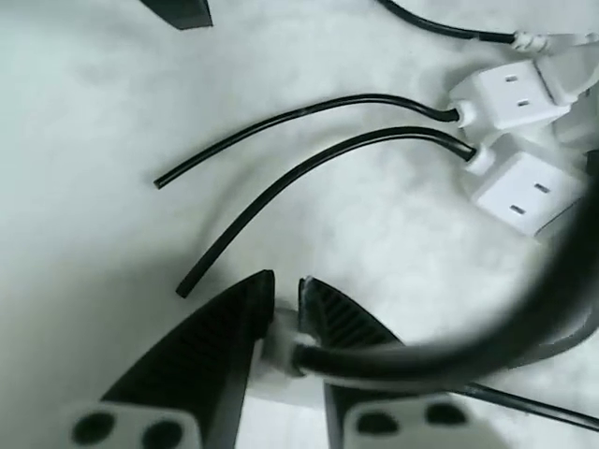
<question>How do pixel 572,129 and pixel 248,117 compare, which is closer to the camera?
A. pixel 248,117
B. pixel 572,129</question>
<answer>A.</answer>
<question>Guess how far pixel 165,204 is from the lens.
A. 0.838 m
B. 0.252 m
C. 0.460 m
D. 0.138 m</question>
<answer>D.</answer>
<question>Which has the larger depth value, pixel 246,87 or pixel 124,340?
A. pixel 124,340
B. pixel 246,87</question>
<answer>B.</answer>
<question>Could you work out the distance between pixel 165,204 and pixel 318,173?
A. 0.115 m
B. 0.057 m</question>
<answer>B.</answer>
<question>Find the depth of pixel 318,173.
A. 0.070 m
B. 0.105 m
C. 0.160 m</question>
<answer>C.</answer>
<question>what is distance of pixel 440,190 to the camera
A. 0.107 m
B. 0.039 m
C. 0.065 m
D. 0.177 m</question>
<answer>D.</answer>
